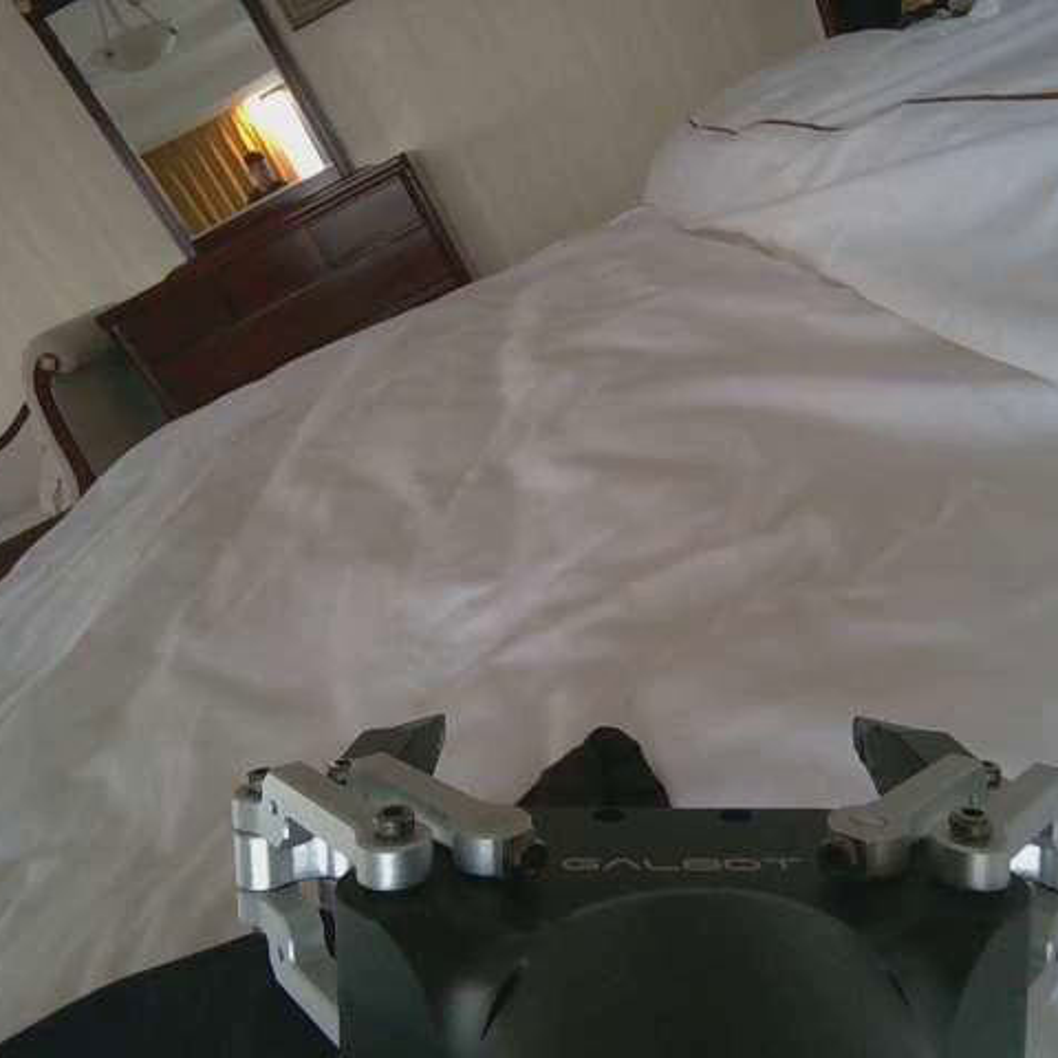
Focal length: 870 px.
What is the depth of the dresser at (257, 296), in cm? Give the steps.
True span ≈ 117.3 cm
Endpoints: (128, 356), (438, 213)
Span in pixels = √((438 - 128)² + (356 - 213)²) = 341 px
Distance = focal length × true span / span in pixels = 870 × 117.3 / 341 = 299.3 cm
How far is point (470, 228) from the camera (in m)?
3.334
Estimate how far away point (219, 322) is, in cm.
292.5
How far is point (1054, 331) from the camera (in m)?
0.385
